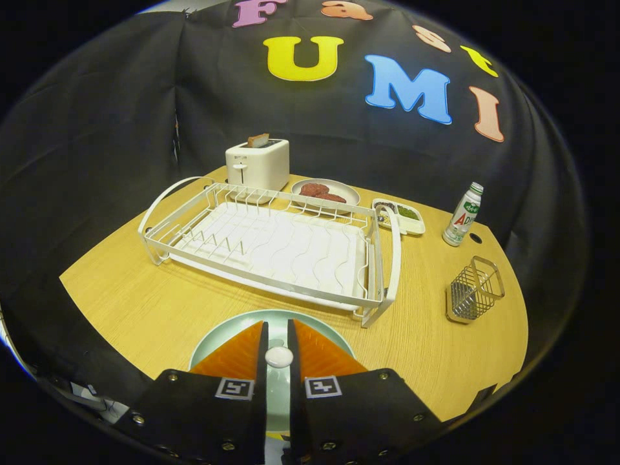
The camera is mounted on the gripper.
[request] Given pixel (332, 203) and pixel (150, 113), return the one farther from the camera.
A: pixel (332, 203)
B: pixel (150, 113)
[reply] B
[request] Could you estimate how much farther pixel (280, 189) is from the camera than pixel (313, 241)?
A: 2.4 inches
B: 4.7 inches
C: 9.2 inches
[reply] C
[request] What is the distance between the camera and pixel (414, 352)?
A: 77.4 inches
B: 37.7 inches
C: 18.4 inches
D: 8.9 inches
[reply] D
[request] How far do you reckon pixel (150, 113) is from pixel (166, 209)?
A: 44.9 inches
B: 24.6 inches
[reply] B
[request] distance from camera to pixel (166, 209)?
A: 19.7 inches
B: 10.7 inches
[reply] A
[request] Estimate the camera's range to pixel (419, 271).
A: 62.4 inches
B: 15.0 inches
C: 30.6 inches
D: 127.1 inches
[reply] B
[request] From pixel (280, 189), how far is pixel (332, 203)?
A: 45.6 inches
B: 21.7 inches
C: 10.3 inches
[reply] C
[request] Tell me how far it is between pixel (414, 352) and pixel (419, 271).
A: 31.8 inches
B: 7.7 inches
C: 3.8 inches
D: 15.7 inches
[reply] B
